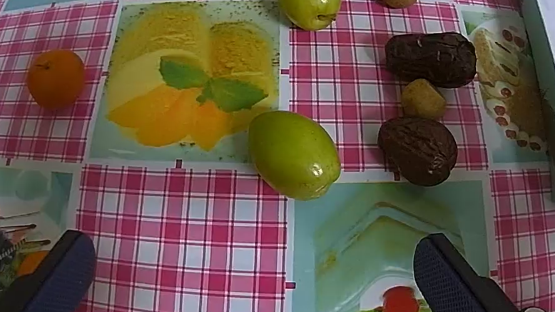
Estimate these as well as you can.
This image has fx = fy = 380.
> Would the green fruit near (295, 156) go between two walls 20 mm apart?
No
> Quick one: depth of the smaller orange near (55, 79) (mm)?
Approximately 208 mm
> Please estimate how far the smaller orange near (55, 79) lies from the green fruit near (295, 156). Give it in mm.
Approximately 147 mm
